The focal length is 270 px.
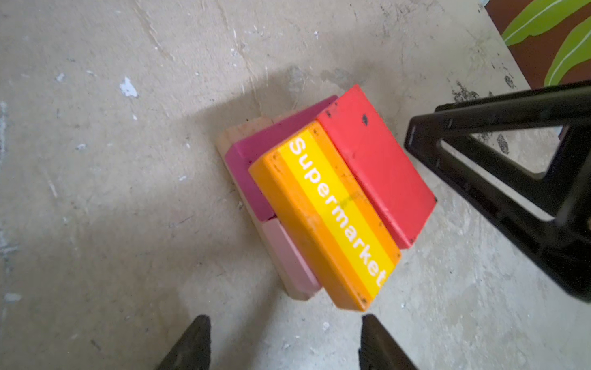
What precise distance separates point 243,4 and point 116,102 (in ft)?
0.298

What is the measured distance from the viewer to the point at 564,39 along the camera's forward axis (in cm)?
35.9

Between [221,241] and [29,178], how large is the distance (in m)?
0.069

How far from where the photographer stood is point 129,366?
0.092 metres

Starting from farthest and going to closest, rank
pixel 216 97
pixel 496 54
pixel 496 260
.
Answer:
pixel 496 54
pixel 496 260
pixel 216 97

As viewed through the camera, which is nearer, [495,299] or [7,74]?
[7,74]

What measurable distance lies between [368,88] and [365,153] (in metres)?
0.098

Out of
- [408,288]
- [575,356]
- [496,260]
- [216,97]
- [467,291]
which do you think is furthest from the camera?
[575,356]

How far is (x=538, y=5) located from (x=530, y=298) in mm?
360

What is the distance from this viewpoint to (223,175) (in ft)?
0.407

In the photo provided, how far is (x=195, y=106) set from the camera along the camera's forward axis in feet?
0.411

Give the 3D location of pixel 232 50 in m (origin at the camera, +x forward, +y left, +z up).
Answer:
(0.143, 0.034, 0.067)

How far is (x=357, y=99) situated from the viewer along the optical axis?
0.373ft

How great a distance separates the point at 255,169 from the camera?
92mm

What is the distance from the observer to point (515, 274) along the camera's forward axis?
0.722ft

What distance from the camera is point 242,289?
0.382ft

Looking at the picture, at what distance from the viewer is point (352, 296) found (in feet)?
0.299

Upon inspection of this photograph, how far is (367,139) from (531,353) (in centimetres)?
21.3

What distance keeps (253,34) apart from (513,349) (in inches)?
10.12

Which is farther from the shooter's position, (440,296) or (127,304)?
(440,296)

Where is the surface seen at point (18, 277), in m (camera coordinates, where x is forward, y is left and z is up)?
(0.084, 0.087, -0.027)

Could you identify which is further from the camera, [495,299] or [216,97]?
[495,299]

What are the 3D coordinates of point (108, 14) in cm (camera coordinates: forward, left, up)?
(11.6, 8.3, 7.1)
